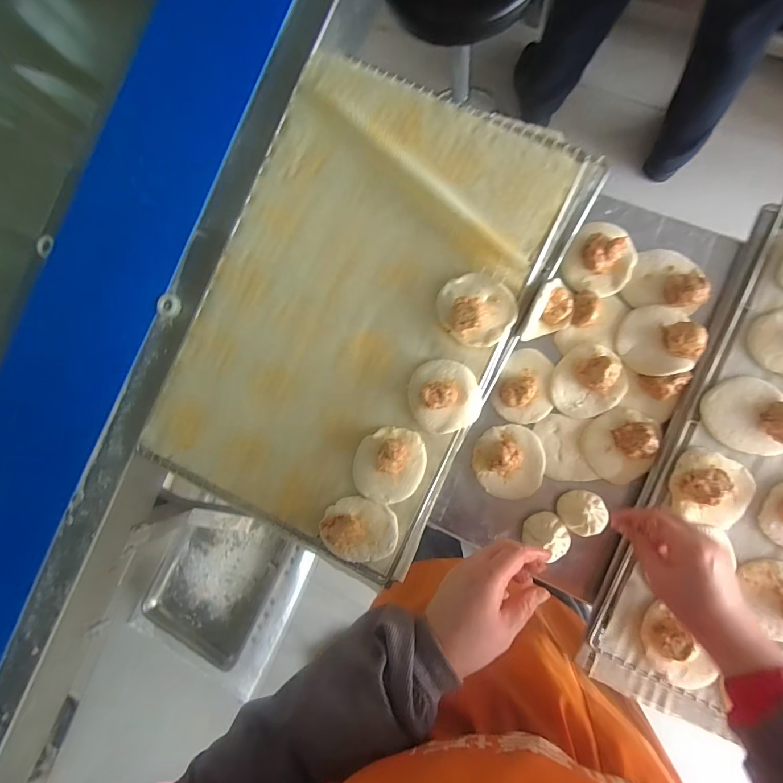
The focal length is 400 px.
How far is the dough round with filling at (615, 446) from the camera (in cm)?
49.3
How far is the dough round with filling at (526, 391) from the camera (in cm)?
51.3
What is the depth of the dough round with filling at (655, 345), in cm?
48.3
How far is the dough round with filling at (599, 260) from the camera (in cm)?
49.9
